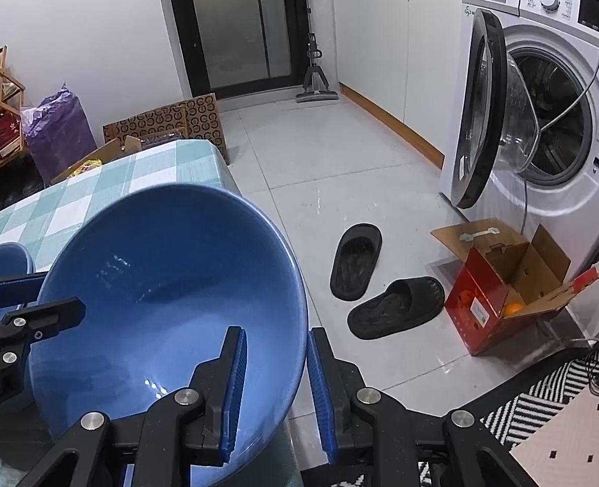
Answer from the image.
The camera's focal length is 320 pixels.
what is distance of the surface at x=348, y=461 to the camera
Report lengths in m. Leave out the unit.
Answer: 0.064
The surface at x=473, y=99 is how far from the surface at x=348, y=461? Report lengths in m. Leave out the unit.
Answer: 0.926
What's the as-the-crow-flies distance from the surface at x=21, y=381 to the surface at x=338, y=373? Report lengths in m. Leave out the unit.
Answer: 0.130
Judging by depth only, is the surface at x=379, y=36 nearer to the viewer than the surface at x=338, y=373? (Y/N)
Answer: N
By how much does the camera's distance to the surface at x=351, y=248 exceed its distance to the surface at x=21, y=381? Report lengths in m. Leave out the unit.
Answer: 0.799
